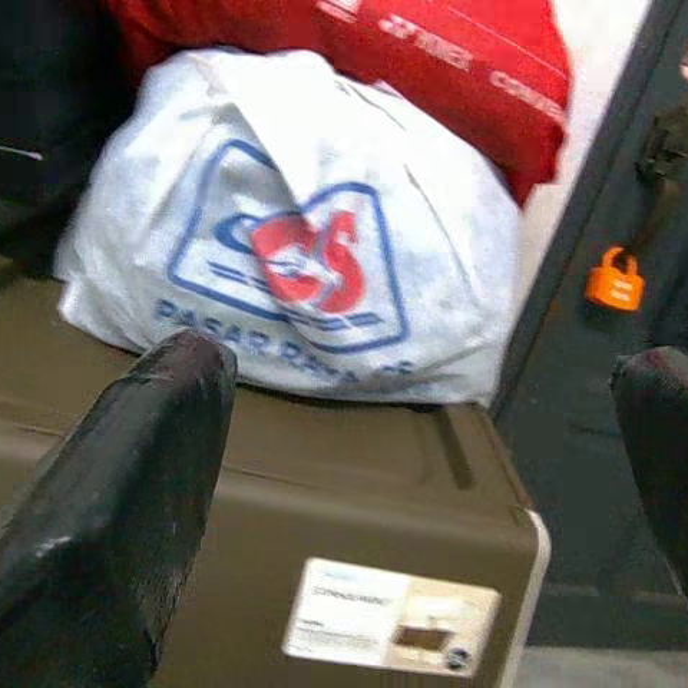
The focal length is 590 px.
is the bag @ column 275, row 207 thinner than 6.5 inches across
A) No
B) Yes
A)

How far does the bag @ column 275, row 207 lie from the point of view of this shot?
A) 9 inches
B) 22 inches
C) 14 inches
C)

